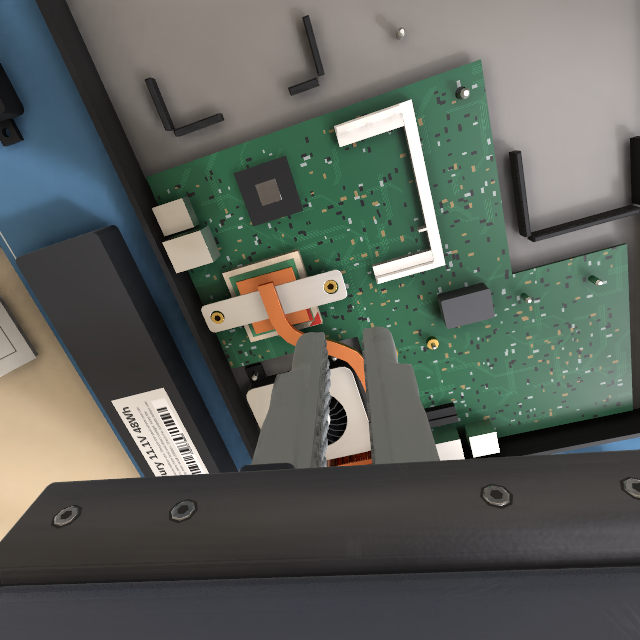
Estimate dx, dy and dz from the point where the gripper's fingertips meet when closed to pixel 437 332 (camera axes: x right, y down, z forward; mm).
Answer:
(53, -6, 64)

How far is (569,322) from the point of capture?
0.725ft

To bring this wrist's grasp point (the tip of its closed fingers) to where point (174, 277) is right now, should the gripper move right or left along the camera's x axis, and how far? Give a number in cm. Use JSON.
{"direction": "left", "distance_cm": 8.3}

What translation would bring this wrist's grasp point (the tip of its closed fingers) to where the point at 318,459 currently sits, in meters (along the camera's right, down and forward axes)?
(-0.010, 0.023, -0.055)

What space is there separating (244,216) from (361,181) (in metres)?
0.059

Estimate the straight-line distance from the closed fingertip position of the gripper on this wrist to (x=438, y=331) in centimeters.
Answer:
8.4

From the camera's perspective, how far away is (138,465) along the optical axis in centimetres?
26.2

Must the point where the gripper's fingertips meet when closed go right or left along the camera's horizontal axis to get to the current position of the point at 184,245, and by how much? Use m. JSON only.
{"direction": "left", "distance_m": 0.075}

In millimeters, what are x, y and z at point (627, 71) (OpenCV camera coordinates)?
(132, -106, 180)

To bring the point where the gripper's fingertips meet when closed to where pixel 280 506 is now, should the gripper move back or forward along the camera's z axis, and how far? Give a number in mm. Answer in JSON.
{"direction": "back", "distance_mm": 95}

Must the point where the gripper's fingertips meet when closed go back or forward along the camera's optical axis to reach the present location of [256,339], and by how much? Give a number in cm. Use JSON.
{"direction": "forward", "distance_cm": 6.7}

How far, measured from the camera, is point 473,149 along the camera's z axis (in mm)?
190

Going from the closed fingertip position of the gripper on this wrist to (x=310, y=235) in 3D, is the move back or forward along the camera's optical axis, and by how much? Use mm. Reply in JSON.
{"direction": "forward", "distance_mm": 47}

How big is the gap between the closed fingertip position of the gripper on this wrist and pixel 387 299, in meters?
0.068

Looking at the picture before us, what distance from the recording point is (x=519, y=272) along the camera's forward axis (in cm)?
21.2

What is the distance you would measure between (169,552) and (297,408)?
55mm

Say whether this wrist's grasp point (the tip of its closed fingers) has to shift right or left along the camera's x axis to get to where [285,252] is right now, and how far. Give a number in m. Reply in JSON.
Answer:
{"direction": "left", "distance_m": 0.028}

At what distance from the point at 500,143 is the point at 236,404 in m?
0.192

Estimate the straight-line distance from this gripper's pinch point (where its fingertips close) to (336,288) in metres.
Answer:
0.056

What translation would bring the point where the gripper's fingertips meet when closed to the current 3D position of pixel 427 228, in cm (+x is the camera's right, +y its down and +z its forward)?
(4.1, -5.6, 3.8)
